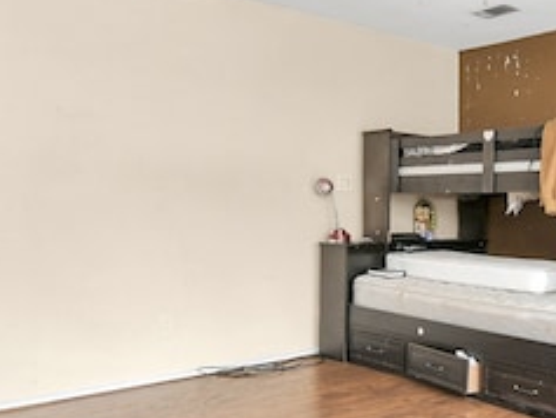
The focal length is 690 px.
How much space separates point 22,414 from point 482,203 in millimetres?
3816

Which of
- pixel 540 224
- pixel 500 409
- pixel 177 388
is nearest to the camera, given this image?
pixel 500 409

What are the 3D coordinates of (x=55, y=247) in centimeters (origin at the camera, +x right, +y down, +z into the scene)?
(-125, 23, 450)

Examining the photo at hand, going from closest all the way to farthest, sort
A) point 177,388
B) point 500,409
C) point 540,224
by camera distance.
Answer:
point 500,409 < point 177,388 < point 540,224

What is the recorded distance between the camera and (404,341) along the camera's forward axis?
15.1ft

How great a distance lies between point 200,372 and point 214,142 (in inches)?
62.1

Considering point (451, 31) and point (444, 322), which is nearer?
point (444, 322)

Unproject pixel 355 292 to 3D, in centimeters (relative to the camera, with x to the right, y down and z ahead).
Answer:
(60, 61, 509)

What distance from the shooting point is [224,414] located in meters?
4.02

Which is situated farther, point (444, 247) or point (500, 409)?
point (444, 247)

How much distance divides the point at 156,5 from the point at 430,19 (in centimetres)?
203

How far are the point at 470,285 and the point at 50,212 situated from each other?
103 inches

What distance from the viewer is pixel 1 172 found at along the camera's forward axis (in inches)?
171

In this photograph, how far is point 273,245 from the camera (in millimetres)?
5243

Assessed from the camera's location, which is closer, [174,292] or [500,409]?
[500,409]

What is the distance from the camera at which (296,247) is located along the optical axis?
5340mm

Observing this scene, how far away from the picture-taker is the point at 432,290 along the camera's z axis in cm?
444

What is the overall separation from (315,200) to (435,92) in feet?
5.37

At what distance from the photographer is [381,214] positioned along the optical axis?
17.8 feet

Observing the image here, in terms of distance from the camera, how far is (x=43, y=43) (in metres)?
4.44

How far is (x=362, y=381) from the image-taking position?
4.58 meters

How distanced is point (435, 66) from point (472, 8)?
3.98 ft

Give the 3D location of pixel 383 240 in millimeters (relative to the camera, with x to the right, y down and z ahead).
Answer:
(847, 245, 5342)
